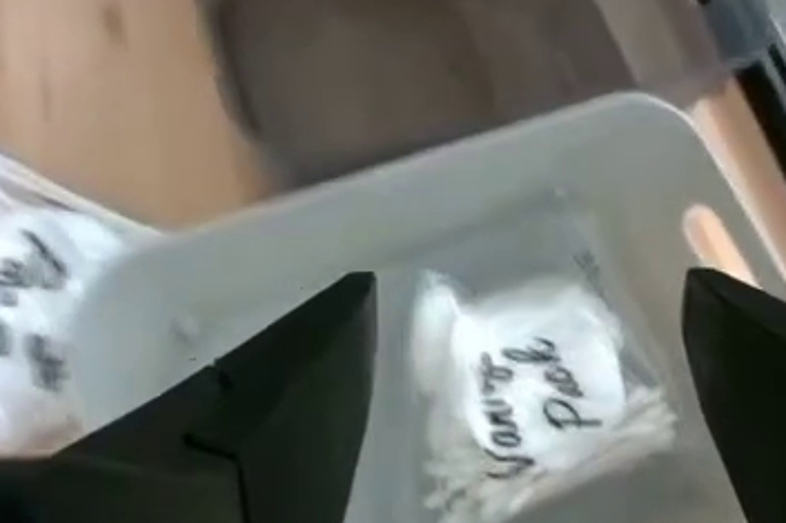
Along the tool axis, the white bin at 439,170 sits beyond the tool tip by 0.121 m.
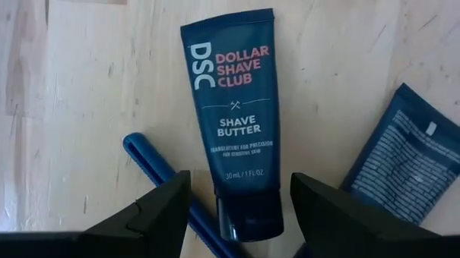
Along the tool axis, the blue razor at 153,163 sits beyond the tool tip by 0.010 m.
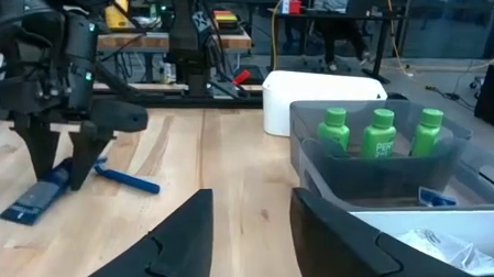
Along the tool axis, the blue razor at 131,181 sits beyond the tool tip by 0.305 m.
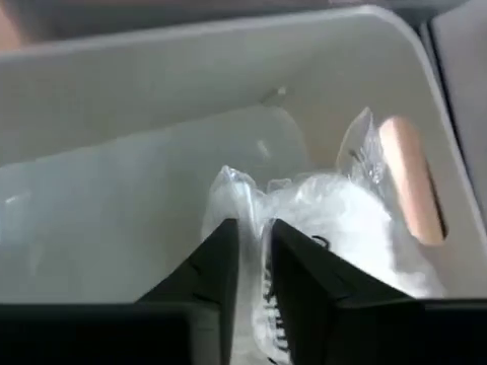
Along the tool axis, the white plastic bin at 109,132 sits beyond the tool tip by 0.050 m.
